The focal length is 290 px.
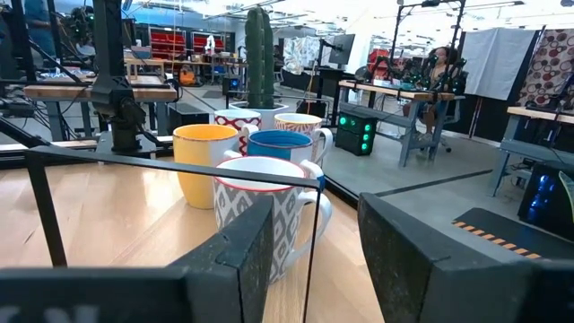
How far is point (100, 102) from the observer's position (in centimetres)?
61.6

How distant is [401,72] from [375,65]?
0.31 m

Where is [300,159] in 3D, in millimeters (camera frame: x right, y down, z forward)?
(17, -1, 359)

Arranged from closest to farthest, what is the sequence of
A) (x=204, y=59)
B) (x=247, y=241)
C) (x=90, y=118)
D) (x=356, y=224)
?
(x=247, y=241)
(x=356, y=224)
(x=90, y=118)
(x=204, y=59)

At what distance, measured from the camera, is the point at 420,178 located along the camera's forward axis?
9.701 feet

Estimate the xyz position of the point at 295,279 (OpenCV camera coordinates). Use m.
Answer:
(0.010, 0.130, 0.314)

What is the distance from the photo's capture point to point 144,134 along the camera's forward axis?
2.295ft

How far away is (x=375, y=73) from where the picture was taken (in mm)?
3467

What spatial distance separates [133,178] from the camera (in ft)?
1.90

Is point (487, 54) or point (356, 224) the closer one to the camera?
point (356, 224)

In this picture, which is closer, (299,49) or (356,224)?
(356,224)

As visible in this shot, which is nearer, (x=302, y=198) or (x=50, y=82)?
(x=302, y=198)

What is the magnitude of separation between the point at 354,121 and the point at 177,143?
327.7cm

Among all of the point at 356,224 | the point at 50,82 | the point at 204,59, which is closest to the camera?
the point at 356,224

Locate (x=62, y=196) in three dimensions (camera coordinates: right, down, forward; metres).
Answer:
(-0.378, 0.063, 0.485)

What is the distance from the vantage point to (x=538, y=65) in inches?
129.96

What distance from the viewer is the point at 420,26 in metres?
3.69

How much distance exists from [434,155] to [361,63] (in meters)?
1.48

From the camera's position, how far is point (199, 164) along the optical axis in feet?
1.21

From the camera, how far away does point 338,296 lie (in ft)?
1.07

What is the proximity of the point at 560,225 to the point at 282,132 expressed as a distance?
105.58 inches

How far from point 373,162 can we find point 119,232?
3124mm

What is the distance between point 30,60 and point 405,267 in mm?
2272
